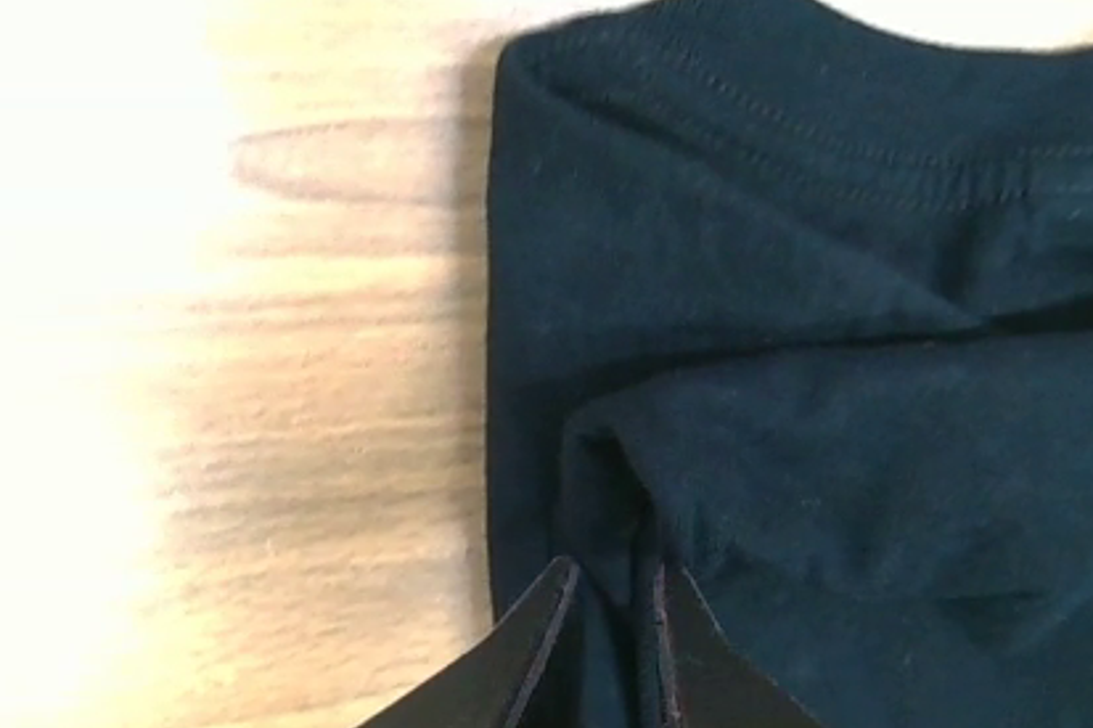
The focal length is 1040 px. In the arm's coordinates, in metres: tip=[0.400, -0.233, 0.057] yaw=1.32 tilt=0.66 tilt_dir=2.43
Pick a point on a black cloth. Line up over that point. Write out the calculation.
Black cloth: pixel (1049, 390)
Spot straight below the gripper: (580, 539)
Gap right in the image ≈ 0.079 m
Gap up in the image ≈ 0.020 m
Image right, in the arm's axes = (cos(yaw), sin(yaw)) = (cos(1.32), sin(1.32)) = (0.248, 0.969)
Image up, in the arm's axes = (-sin(yaw), cos(yaw)) = (-0.969, 0.248)
Move = gap right × image right + gap up × image up = 0.079 × (0.248, 0.969) + 0.020 × (-0.969, 0.248) = (0.000, 0.082) m
New position = tip + move = (0.400, -0.233) + (0.000, 0.082) = (0.400, -0.151) m
Distance to move = √(0.000² + 0.082²) = 0.082 m
Lined up before the move (within 0.02 m)? 0.082 ≥ 0.02, so no
